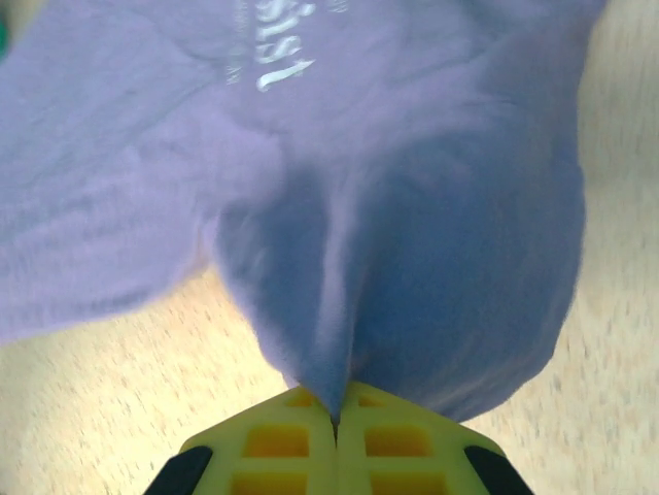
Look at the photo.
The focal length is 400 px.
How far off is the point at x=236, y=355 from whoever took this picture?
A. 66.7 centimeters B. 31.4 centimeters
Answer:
B. 31.4 centimeters
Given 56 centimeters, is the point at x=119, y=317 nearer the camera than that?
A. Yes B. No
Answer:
A. Yes
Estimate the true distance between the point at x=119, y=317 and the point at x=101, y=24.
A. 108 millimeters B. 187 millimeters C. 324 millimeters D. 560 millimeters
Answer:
C. 324 millimeters
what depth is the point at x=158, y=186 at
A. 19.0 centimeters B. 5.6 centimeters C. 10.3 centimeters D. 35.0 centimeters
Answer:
D. 35.0 centimeters
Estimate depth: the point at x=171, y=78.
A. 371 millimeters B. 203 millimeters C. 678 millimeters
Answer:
A. 371 millimeters
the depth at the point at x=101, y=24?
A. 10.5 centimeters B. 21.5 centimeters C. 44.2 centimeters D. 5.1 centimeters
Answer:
C. 44.2 centimeters
